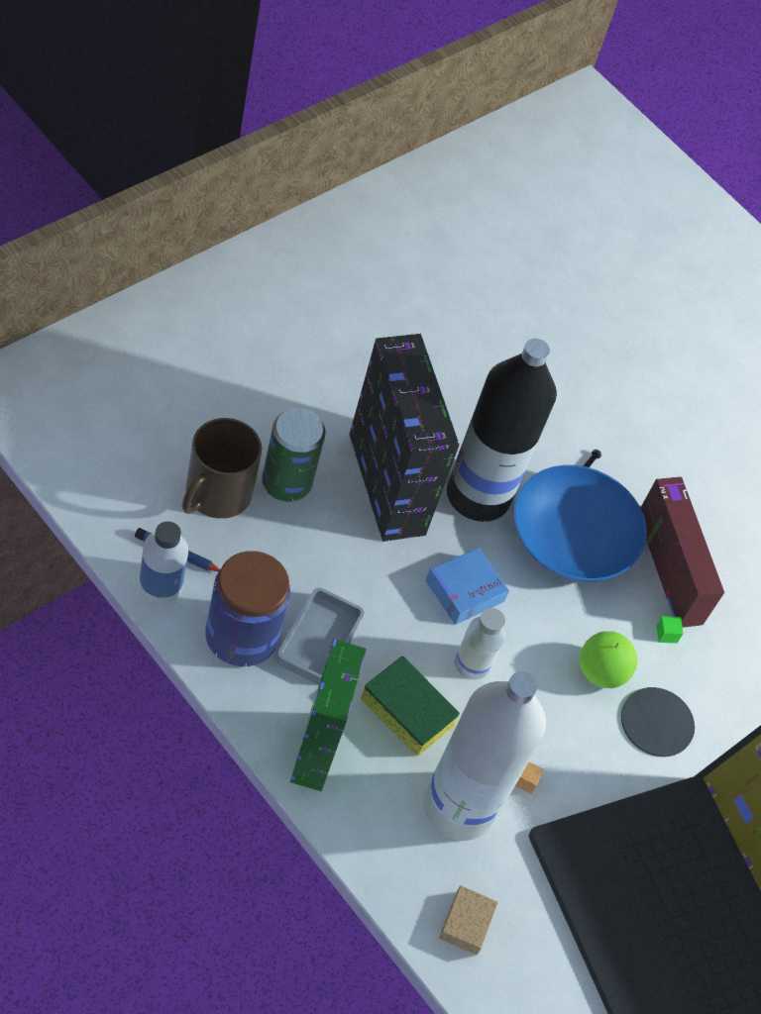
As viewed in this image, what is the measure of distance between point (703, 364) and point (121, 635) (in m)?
1.09

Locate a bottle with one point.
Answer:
[502, 434]

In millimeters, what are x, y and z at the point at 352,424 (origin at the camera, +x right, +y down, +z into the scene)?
(-37, -109, 2321)

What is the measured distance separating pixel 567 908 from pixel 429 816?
188 millimetres

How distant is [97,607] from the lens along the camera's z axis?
3.00 metres

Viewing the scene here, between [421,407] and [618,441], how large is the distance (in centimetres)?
40.3

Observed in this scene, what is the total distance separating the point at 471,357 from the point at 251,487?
16.37 inches

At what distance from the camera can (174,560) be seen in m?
2.08

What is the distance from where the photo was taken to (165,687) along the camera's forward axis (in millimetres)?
2940

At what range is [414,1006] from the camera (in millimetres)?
2718

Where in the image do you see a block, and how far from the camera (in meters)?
(529, 777), 2.084 meters

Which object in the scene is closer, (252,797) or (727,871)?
(727,871)

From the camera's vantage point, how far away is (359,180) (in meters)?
2.60

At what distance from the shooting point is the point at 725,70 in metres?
4.04

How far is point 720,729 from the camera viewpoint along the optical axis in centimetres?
219.5

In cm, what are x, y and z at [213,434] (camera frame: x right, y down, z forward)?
(-21.0, -9.2, 221.8)

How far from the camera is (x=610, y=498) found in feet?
7.65

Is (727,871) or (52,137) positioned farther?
(52,137)
